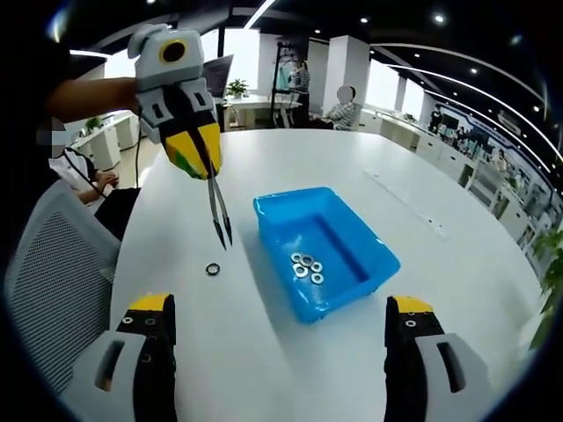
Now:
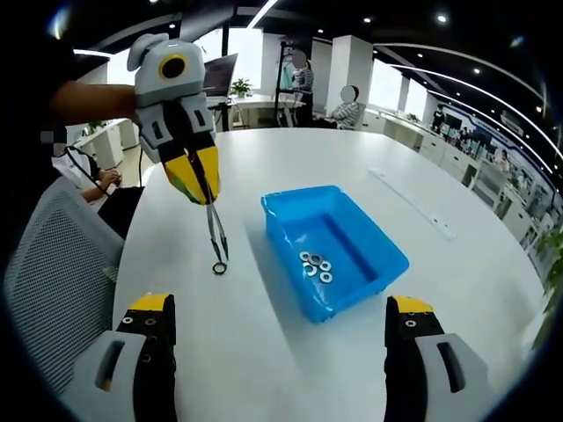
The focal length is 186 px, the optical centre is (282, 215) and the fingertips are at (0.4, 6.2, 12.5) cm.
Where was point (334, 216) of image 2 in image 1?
[326, 218]
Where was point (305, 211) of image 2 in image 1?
[298, 213]
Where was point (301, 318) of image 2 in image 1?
[292, 319]
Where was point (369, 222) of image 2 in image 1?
[360, 224]
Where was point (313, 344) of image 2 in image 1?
[305, 344]
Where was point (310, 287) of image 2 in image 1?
[300, 288]
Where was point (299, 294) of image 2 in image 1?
[290, 295]
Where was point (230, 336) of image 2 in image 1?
[223, 336]
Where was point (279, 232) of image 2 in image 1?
[271, 234]
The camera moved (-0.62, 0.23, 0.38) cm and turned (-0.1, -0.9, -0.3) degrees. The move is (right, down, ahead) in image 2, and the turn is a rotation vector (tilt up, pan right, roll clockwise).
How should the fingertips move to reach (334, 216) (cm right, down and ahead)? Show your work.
Match in image 1: (326, 218)
Lens distortion: small
Corrected for the turn = (326, 218) rotated by (0.1, 0.9, 0.3) degrees = (329, 218)
Disparity in x = 329 - 334 = -5 px, too small to triangulate
Depth by eye: about 28.5 cm
Right of the camera: about 8.2 cm
Down from the camera: about 0.3 cm
From the fingertips = (right, down, depth) - fingertips = (8.2, 0.3, 28.5) - (0.4, 6.2, 12.5) = (7.8, -5.9, 16.0) cm
Between the fingers? no
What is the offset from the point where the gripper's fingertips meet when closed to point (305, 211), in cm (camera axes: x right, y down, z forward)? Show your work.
Match in image 1: (298, 213)
Lens distortion: small
Corrected for the turn = (298, 213) rotated by (0.1, 0.9, 0.3) degrees = (301, 213)
Disparity in x = 301 - 305 = -4 px, too small to triangulate
Depth by eye: about 28.3 cm
Right of the camera = (x - centre x) * depth / focal length = (305 - 282) * 28.3 / 186 = 3.5 cm
Down from the camera = (y - centre y) * depth / focal length = (211 - 215) * 28.3 / 186 = -0.6 cm
From the fingertips = (right, down, depth) - fingertips = (3.5, -0.6, 28.3) - (0.4, 6.2, 12.5) = (3.1, -6.8, 15.8) cm
Between the fingers? no
